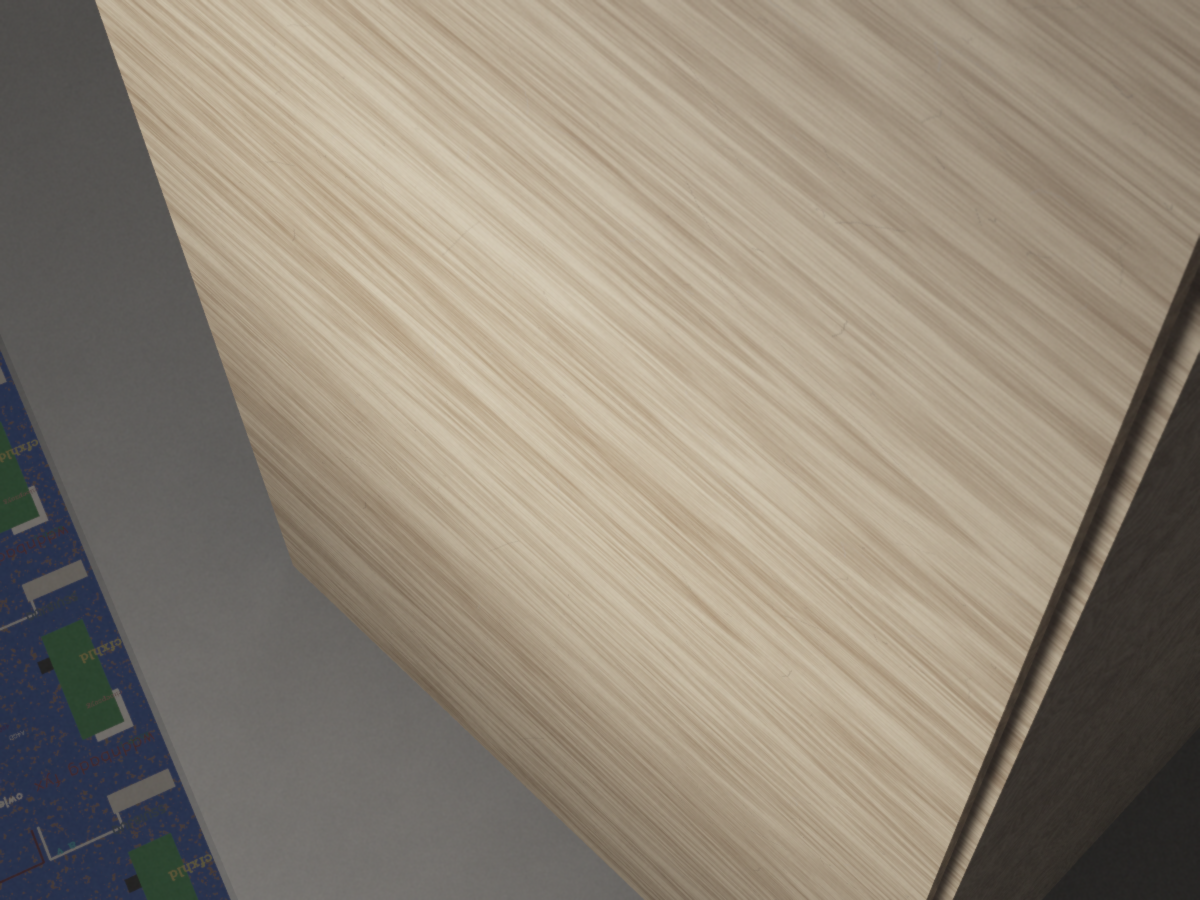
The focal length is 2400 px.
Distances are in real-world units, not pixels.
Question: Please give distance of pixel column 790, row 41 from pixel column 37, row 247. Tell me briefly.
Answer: I'd say 548 mm.

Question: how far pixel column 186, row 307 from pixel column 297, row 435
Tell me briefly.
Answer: About 182 mm apart.

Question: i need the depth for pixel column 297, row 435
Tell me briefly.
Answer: 604 mm or so.

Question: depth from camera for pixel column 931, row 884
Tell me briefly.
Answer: The depth is 464 mm.

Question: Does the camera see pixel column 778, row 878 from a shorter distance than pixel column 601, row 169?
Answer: No.

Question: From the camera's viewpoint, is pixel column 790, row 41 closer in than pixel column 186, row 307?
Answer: Yes.

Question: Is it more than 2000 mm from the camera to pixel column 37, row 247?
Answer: No.

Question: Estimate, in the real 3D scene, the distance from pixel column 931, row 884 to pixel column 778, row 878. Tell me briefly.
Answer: approx 92 mm

